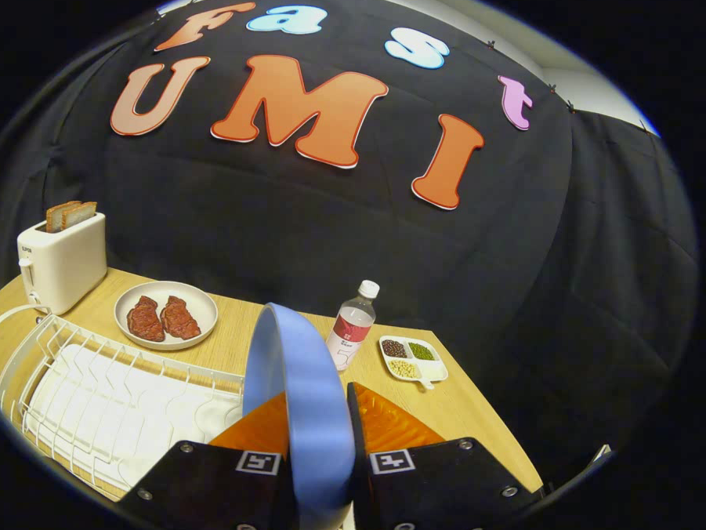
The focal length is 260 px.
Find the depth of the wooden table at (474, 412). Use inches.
Somewhere near 14.8 inches.
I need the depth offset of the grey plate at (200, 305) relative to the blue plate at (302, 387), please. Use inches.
Looks like 13.0 inches.
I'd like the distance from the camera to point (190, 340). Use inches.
12.1 inches or so.
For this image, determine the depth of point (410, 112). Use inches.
The depth is 20.4 inches.
